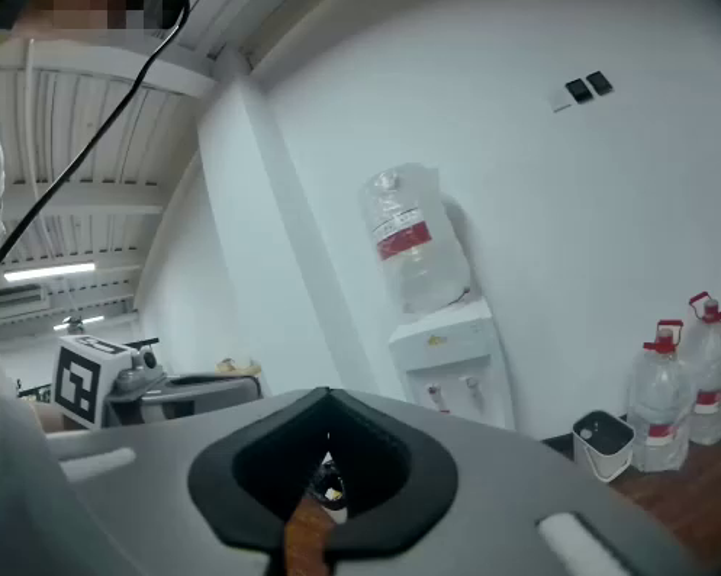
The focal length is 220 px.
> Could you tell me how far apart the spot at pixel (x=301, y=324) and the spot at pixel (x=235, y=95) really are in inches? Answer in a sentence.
The distance separating the spot at pixel (x=301, y=324) and the spot at pixel (x=235, y=95) is roughly 55.6 in.
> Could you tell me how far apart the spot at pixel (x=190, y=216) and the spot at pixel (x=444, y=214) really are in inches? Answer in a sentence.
The distance separating the spot at pixel (x=190, y=216) and the spot at pixel (x=444, y=214) is roughly 87.5 in.
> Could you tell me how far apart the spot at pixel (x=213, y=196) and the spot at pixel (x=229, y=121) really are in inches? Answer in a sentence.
The distance separating the spot at pixel (x=213, y=196) and the spot at pixel (x=229, y=121) is roughly 18.7 in.
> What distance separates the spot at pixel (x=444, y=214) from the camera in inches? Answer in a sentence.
From the viewpoint of this photo, the spot at pixel (x=444, y=214) is 25.0 in away.
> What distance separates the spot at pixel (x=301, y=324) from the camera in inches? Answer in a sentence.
In this image, the depth of the spot at pixel (x=301, y=324) is roughly 35.5 in.
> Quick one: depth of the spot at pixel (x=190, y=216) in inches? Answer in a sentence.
The distance between the camera and the spot at pixel (x=190, y=216) comes out to 67.0 in.
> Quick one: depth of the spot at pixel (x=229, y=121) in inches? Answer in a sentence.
Measured from the camera, the spot at pixel (x=229, y=121) is 38.3 in away.
